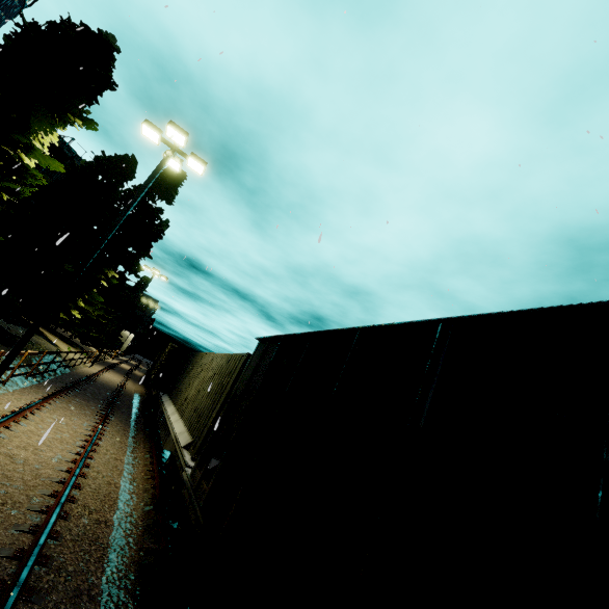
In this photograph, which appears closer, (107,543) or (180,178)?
(107,543)

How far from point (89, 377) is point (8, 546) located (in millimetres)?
19902

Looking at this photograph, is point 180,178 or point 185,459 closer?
point 185,459

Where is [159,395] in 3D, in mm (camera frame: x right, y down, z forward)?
(-7855, 4842, 17938)

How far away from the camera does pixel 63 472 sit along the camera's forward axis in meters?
7.51

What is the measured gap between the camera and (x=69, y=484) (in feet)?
21.6

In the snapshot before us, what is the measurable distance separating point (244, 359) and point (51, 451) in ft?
17.5

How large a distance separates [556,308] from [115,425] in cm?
1566

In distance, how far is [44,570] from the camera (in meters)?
4.52

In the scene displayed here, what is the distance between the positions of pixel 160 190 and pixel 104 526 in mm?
28740

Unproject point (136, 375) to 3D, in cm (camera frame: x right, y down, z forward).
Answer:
(-2201, 916, 4335)

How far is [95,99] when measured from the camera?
8.95 m

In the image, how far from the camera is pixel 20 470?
6711 mm

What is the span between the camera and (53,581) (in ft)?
14.6

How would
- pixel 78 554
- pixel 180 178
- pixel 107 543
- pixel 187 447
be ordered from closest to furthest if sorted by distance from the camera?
pixel 78 554, pixel 107 543, pixel 187 447, pixel 180 178

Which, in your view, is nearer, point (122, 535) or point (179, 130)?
point (122, 535)

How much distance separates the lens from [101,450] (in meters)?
9.98

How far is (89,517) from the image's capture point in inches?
251

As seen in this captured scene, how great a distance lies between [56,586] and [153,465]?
7004mm

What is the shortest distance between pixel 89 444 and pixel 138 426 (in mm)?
6765

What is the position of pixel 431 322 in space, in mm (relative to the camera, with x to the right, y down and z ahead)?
(1070, 145, 2832)

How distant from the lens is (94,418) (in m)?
13.1

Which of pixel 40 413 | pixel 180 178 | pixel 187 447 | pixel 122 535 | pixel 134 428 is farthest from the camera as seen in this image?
pixel 180 178
